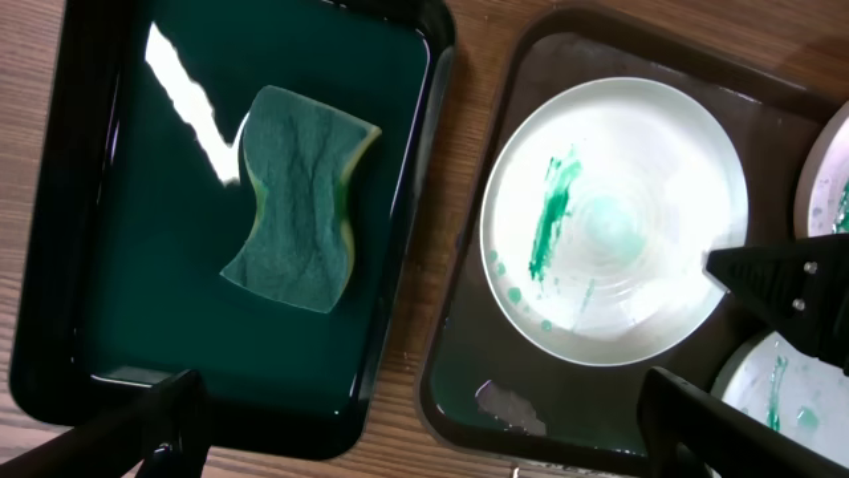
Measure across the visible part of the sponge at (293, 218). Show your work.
Real size ≈ 11.2 cm
Edge pixels: (277, 300), (317, 102)
Apparent size = √((317 − 277)² + (300 − 102)²) = 202 px
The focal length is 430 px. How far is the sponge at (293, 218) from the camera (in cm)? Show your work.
Depth = focal length × real size / apparent size = 430 × 11.2 / 202 = 23.8 cm
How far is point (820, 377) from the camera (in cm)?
32.6
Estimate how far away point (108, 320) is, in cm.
25.9
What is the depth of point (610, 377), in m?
0.311
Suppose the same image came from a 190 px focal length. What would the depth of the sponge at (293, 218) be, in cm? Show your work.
Depth = focal length × real size / apparent size = 190 × 11.2 / 202 = 10.5 cm
